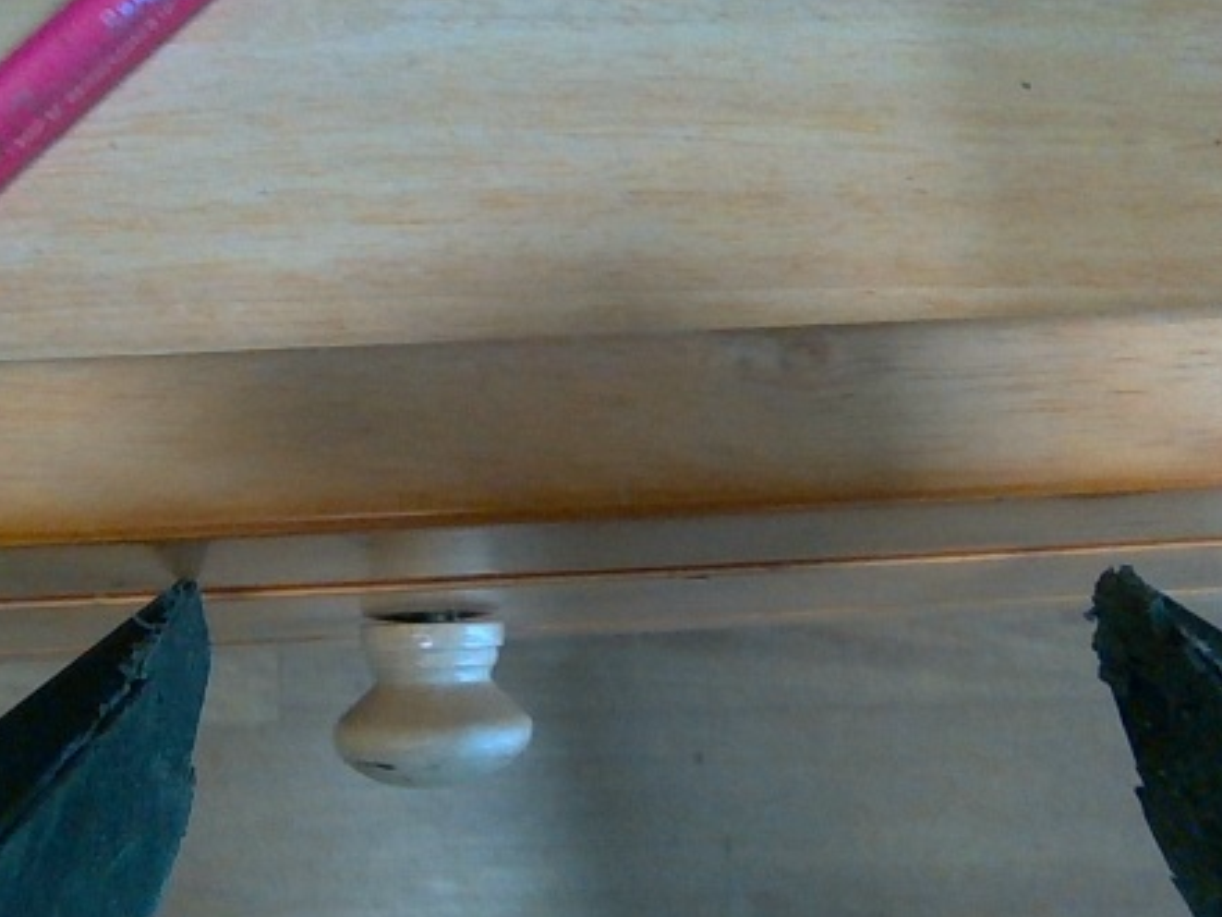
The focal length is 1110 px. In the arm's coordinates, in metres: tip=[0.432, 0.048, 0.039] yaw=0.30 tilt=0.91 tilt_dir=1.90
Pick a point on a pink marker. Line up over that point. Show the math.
Pink marker: at (20, 98)
Spot straight below the gripper: (631, 607)
Error right in the picture ≈ -0.104 m
Error up in the picture ≈ 0.098 m
Picture right, in the arm's axes = (cos(yaw), sin(yaw)) = (cos(0.30), sin(0.30)) = (0.955, 0.296)
Picture up, in the arm's axes = (-sin(yaw), cos(yaw)) = (-0.296, 0.955)
Move = error right × picture right + error up × picture up = -0.104 × (0.955, 0.296) + 0.098 × (-0.296, 0.955) = (-0.128, 0.063) m
New position = tip + move = (0.432, 0.048) + (-0.128, 0.063) = (0.304, 0.111) m
Length of the move = √((-0.128)² + 0.063²) = 0.143 m
Lined up before the move (within 0.02 m)? 0.143 ≥ 0.02, so no
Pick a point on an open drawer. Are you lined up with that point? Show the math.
Open drawer: at (572, 433)
Spot straight below the gripper: (631, 607)
Error right in the picture ≈ -0.005 m
Error up in the picture ≈ 0.010 m
Picture right, in the arm's axes = (cos(yaw), sin(yaw)) = (cos(0.30), sin(0.30)) = (0.955, 0.296)
Picture up, in the arm's axes = (-sin(yaw), cos(yaw)) = (-0.296, 0.955)
Move = error right × picture right + error up × picture up = -0.005 × (0.955, 0.296) + 0.010 × (-0.296, 0.955) = (-0.008, 0.008) m
New position = tip + move = (0.432, 0.048) + (-0.008, 0.008) = (0.424, 0.056) m
Length of the move = √((-0.008)² + 0.008²) = 0.011 m
Lined up (within 0.02 m)? 0.011 < 0.02, so yes
